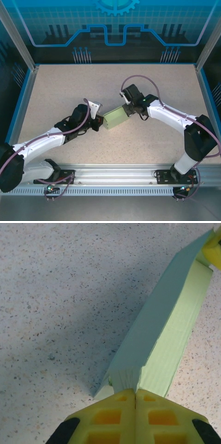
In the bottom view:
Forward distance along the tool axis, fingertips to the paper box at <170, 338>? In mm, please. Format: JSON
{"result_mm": 52}
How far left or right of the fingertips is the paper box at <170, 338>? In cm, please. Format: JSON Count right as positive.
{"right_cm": 2.6}
